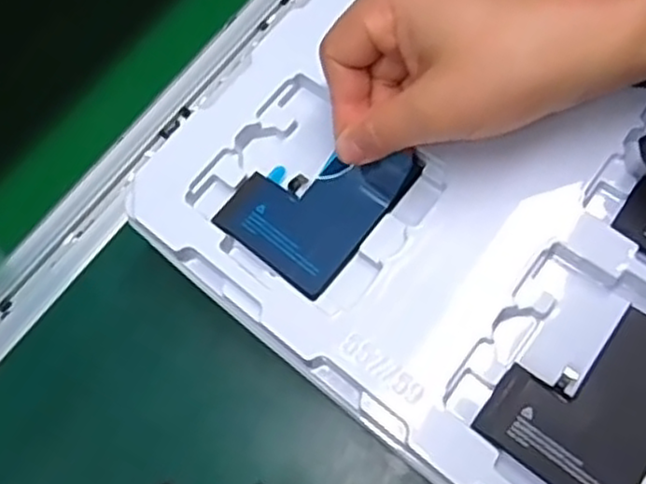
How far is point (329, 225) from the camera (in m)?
0.31
